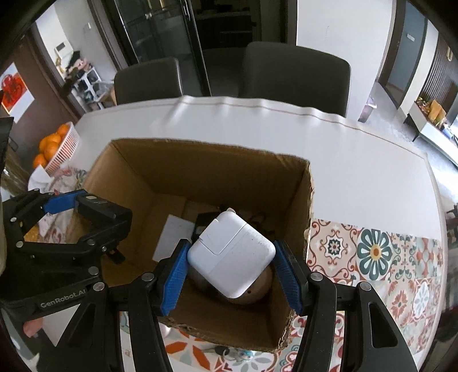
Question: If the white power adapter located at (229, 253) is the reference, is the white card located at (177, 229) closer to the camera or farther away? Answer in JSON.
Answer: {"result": "farther"}

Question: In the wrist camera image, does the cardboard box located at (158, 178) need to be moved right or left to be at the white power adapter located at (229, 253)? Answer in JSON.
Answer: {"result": "right"}

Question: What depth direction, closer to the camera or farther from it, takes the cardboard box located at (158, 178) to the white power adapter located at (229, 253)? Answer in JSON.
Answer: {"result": "closer"}

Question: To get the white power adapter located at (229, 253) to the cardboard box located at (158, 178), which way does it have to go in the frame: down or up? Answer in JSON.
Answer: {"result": "up"}

